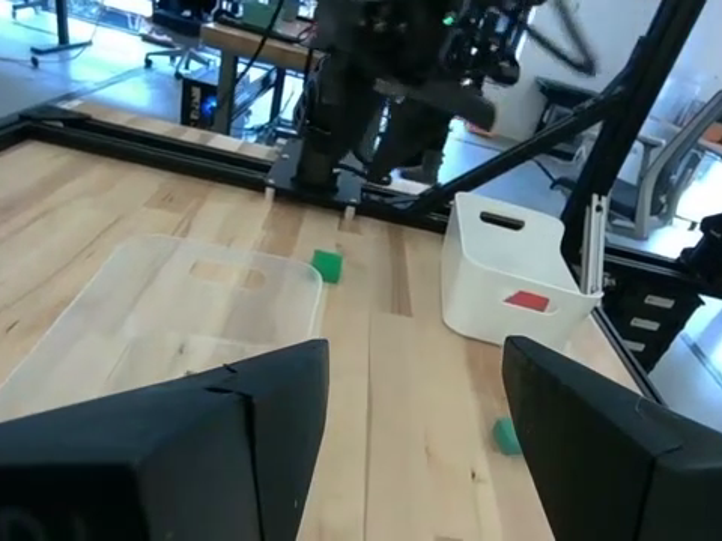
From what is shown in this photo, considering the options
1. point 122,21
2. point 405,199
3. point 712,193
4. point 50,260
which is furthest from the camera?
point 122,21

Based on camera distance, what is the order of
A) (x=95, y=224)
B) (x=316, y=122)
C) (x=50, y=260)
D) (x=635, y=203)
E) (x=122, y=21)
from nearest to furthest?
(x=50, y=260)
(x=95, y=224)
(x=316, y=122)
(x=635, y=203)
(x=122, y=21)

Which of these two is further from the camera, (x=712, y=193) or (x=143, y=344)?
(x=712, y=193)

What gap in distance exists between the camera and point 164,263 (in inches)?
17.73

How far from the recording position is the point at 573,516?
0.076 meters

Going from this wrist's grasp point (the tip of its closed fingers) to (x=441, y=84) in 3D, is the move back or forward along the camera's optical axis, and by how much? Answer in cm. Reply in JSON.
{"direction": "forward", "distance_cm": 24.7}

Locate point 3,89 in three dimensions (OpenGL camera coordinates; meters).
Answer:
(-2.045, 1.038, -2.815)

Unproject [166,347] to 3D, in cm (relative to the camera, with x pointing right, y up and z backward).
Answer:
(-14.9, -5.9, -37.3)

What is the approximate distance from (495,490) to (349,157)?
51.2 centimetres

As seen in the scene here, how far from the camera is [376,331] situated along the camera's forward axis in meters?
0.456

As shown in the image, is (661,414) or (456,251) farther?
(456,251)

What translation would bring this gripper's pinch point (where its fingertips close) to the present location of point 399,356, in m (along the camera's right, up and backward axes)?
(0.022, -0.057, -0.322)

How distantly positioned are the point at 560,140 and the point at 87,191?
0.576 meters

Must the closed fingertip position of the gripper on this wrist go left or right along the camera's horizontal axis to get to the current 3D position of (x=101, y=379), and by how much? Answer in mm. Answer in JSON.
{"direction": "left", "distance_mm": 190}

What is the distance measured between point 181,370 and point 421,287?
276 millimetres

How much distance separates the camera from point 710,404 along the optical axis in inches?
81.37

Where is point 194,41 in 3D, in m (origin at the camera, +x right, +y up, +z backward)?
(-1.047, 1.446, -3.088)

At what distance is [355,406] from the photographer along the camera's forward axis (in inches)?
14.47

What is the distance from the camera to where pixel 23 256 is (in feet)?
1.399

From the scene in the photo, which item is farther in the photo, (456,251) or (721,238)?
(721,238)

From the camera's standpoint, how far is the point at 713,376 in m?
2.282

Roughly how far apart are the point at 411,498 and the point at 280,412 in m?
0.273

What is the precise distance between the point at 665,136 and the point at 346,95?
9.500 ft

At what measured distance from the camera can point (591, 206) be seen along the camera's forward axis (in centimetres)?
64.7

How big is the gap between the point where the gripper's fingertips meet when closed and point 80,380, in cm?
30.3

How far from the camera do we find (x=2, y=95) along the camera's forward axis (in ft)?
9.025

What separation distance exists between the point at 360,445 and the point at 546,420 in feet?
0.899
